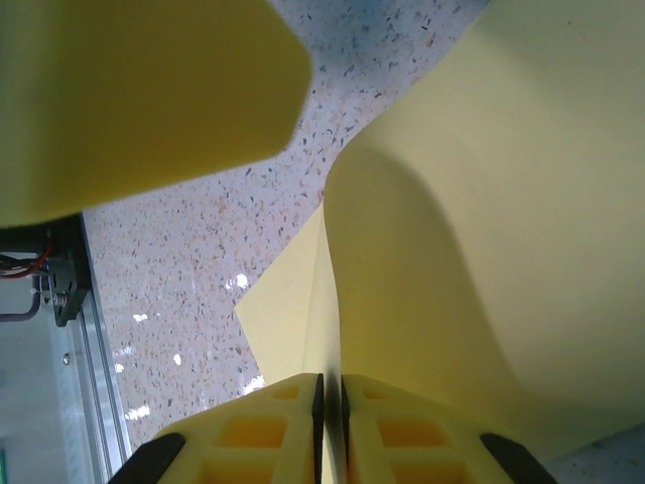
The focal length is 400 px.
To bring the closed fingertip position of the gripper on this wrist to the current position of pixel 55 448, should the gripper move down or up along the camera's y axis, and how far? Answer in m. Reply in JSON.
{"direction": "down", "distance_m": 0.145}

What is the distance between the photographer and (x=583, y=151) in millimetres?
86

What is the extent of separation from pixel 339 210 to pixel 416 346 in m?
0.050

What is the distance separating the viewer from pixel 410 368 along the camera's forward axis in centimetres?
10.8

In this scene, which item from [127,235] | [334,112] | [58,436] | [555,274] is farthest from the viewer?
[58,436]

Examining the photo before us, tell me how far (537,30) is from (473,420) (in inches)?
3.52

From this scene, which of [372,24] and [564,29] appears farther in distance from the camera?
[372,24]

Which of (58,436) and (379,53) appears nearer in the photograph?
(379,53)

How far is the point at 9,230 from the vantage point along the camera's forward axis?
1.089ft

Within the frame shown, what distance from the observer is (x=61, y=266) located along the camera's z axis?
0.340 meters

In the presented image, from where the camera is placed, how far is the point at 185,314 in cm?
20.4

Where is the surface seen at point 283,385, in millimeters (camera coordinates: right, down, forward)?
(-8, 29, 82)

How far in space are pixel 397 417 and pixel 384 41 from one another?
110mm

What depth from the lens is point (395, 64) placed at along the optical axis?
0.122m

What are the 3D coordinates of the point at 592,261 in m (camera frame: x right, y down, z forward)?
(0.057, 0.003, 0.083)

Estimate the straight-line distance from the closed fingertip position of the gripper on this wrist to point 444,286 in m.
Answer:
0.040

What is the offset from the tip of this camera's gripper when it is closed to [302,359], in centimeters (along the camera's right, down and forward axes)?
(-0.9, 0.6, 5.0)

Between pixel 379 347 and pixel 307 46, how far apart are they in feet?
0.372

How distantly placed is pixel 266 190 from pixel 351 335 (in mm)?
73

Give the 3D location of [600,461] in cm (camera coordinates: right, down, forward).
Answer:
(5.7, 4.4, 8.0)

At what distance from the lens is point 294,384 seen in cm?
8.2

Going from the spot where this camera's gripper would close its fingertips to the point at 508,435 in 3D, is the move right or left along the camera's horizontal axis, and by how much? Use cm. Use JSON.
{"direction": "right", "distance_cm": 4.2}

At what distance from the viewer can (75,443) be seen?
0.312 meters

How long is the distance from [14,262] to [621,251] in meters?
0.434

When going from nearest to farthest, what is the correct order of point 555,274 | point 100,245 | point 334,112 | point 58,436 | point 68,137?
point 68,137, point 555,274, point 334,112, point 100,245, point 58,436

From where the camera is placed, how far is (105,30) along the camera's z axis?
32 mm

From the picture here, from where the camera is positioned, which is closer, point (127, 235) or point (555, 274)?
point (555, 274)
